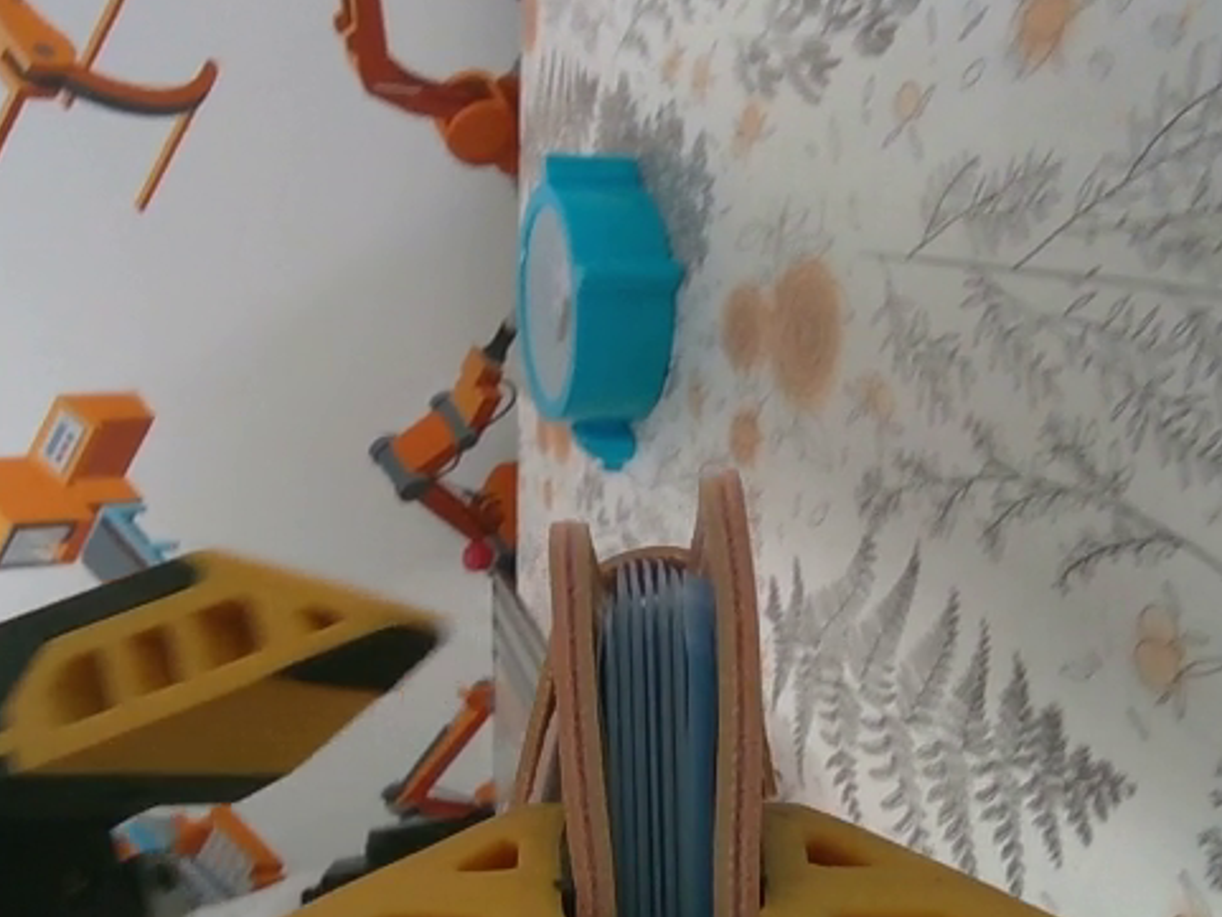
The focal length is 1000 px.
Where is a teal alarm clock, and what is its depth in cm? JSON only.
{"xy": [598, 275], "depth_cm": 39.2}
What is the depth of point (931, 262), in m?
0.25
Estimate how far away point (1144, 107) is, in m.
0.19
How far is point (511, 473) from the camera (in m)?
0.77
